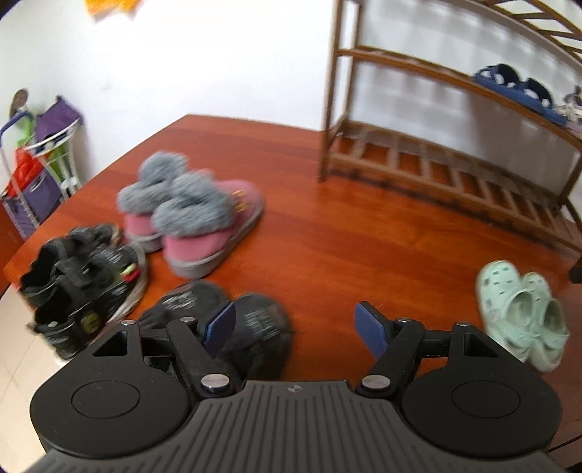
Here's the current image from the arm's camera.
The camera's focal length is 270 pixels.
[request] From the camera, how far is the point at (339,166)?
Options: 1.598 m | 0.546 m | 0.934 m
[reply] 0.546 m
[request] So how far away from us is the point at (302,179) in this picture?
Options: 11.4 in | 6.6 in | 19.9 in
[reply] 19.9 in
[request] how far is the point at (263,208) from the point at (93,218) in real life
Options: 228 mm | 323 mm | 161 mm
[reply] 323 mm
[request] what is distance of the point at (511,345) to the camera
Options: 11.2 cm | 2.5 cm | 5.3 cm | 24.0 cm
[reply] 24.0 cm
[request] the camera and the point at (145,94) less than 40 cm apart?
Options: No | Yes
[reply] No
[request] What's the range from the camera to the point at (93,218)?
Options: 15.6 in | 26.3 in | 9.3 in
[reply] 15.6 in
